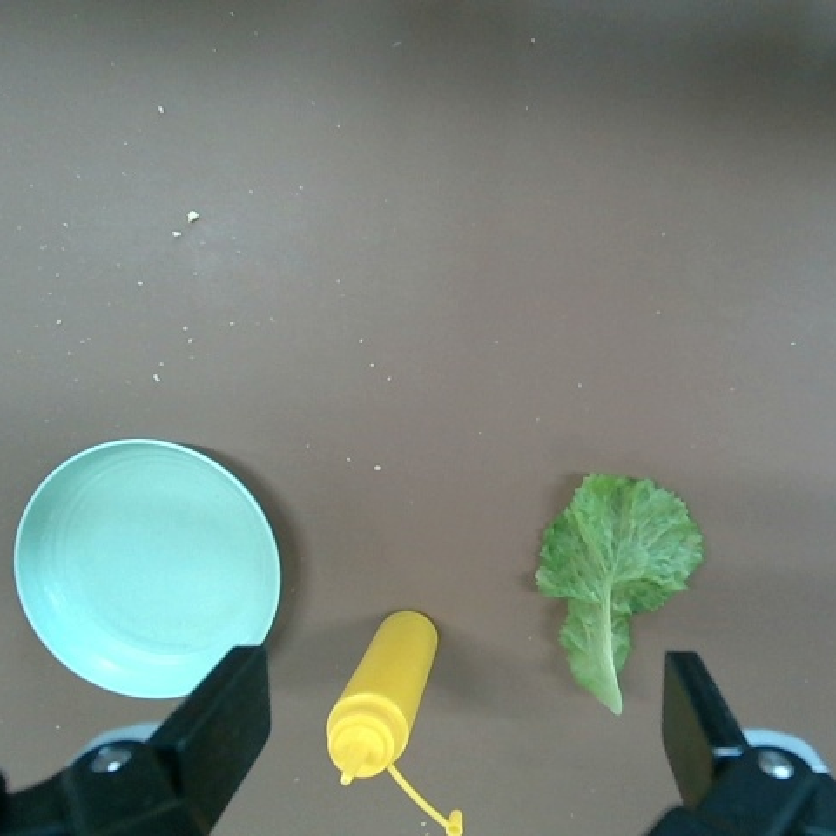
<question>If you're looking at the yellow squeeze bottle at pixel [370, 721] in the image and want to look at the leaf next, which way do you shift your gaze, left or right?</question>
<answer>right</answer>
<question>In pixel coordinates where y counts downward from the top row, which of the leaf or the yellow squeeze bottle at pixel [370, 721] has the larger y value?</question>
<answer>the yellow squeeze bottle</answer>
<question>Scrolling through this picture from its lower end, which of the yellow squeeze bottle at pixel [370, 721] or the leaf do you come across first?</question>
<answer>the yellow squeeze bottle</answer>
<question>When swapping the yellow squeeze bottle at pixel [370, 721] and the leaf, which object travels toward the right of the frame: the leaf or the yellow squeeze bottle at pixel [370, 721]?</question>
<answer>the yellow squeeze bottle</answer>
